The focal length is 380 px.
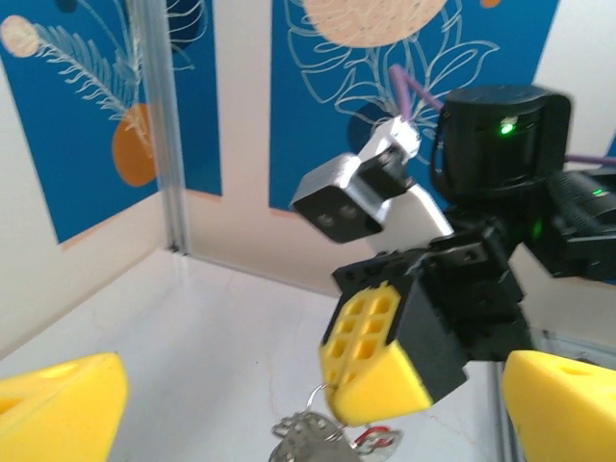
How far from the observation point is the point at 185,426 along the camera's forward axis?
0.494 m

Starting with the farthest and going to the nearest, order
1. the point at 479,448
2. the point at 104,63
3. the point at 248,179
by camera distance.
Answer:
the point at 248,179 → the point at 104,63 → the point at 479,448

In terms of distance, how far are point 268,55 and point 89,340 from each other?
0.565 metres

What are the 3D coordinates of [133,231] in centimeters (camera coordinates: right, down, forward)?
(-36.5, 0.2, 78.4)

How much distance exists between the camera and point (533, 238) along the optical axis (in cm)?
26.3

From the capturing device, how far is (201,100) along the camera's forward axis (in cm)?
74.2

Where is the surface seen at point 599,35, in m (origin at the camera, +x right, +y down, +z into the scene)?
(0.381, -0.256, 0.492)

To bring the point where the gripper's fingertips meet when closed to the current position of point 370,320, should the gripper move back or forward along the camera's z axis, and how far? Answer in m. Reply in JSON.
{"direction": "forward", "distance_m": 0.089}

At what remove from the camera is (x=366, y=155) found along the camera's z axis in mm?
195

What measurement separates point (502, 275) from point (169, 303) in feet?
2.095

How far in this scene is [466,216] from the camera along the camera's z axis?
0.244 meters

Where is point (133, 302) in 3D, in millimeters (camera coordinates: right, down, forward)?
(-325, 134, 698)

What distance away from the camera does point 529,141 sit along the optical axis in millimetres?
218

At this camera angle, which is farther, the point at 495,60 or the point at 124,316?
the point at 124,316

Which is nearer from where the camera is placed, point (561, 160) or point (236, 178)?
point (561, 160)

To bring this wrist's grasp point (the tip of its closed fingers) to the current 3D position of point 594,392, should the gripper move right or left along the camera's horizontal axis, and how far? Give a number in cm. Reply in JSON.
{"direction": "right", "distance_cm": 5.1}

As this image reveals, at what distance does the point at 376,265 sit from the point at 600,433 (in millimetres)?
154

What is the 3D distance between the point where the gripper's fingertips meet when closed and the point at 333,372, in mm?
90

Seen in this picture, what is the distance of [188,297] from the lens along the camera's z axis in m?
0.722

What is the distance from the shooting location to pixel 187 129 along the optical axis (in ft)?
2.569

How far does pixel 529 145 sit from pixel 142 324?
636 millimetres

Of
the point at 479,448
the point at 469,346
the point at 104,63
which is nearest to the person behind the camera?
the point at 469,346

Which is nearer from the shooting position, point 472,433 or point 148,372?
point 472,433

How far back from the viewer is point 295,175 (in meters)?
0.742

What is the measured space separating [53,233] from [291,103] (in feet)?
1.495

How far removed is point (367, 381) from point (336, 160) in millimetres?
108

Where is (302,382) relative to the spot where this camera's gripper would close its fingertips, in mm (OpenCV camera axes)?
(-10, 194, 473)
